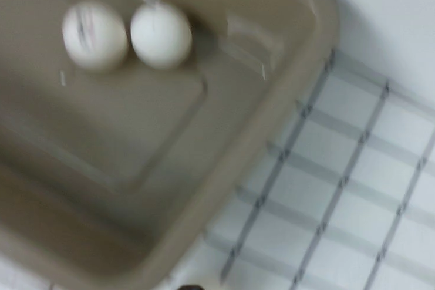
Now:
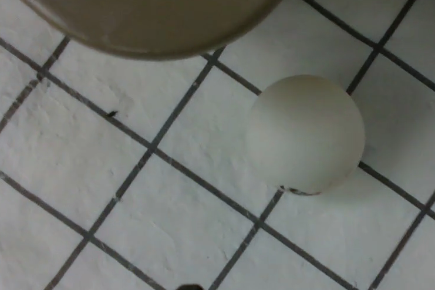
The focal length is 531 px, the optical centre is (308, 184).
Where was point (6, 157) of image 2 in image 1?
out of view
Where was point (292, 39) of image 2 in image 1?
out of view
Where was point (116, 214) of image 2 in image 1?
out of view
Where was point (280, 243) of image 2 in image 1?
out of view
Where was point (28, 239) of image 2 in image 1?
out of view
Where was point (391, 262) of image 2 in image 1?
out of view
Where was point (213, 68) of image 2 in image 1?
out of view
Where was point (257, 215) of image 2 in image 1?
out of view
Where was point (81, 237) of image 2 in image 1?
out of view
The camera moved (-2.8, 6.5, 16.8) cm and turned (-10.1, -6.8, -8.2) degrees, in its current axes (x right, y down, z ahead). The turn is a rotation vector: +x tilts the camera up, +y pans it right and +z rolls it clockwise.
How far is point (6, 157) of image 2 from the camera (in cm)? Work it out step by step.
In image 1: out of view, so can't triangulate
Depth by eye ≈ 19.3 cm
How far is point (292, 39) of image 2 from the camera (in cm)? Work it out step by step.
In image 1: out of view, so can't triangulate
Depth by eye ≈ 19.8 cm
